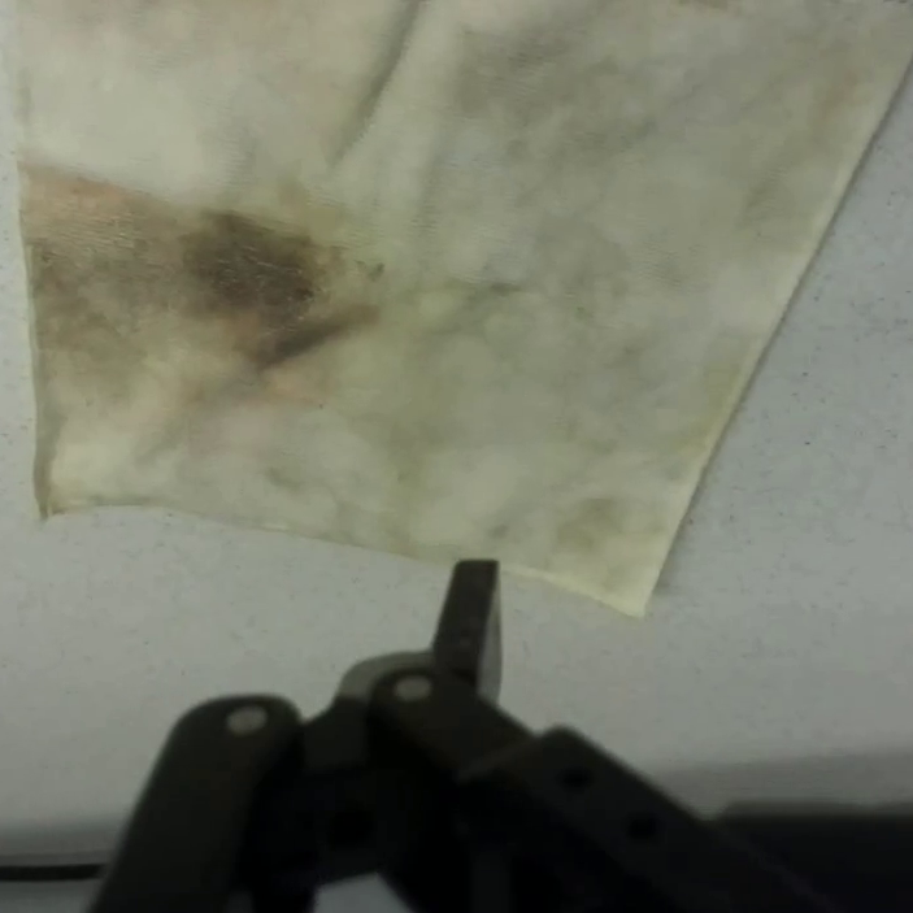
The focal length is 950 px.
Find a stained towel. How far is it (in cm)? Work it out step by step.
Location: (461, 299)
Opposite edges: (30, 307), (786, 307)
Size in the image = 786 - 30 = 756 px
Real size ≈ 30.1 cm
Distance = focal length * real size / size in the image = 950 * 30.1 / 756 = 37.8 cm
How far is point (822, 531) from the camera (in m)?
0.47
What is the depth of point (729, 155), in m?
0.35
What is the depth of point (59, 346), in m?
0.39
